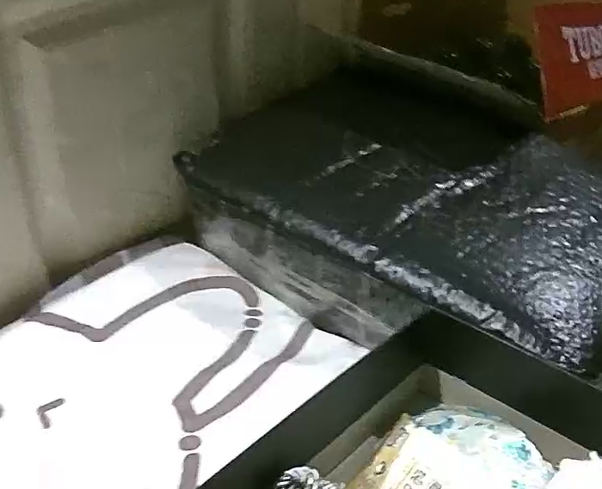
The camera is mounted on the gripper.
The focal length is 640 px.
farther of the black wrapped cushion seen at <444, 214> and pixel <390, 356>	The black wrapped cushion seen at <444, 214>
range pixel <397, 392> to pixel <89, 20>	32.9 centimetres
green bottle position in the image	Green bottle not found
